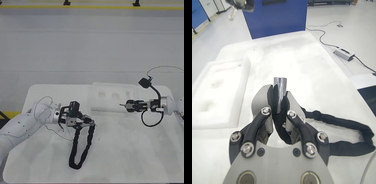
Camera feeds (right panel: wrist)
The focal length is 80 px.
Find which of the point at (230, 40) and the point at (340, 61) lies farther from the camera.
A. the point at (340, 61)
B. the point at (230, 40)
B

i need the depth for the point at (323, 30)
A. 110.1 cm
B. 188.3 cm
B

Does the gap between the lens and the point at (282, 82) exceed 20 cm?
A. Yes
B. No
B

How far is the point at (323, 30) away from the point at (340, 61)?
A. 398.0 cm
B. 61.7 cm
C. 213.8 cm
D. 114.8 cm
D

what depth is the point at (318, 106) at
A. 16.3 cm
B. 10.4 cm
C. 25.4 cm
C

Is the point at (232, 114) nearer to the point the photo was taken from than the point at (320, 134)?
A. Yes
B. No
B

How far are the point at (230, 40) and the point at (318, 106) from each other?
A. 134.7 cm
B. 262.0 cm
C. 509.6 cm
B

